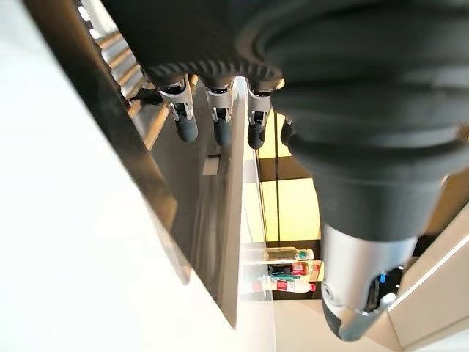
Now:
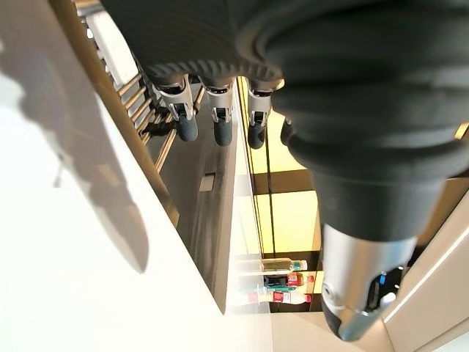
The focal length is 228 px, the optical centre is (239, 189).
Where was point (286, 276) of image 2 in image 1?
[291, 265]
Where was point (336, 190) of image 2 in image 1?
on the gripper
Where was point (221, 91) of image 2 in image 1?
on the gripper
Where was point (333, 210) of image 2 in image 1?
on the gripper
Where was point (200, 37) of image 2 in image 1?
on the gripper
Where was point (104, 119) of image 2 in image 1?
moved
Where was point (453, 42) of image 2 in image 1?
on the gripper
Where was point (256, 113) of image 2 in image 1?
on the gripper
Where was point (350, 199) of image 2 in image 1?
on the gripper
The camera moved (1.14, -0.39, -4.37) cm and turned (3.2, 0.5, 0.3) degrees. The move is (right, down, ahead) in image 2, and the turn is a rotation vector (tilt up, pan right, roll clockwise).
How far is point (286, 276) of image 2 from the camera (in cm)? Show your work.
Match in image 1: (291, 265)
Lens distortion: small
Without the rotation = (291, 265) rotated by (-3.2, -0.5, -0.3) degrees = (290, 279)
Shift in x = 290 − 286 = 4 px, too small to triangulate
Depth ≈ 96.2 cm
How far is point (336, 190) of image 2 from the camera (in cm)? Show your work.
Match in image 1: it moves with the camera, so can't triangulate
Depth ≈ 6.3 cm
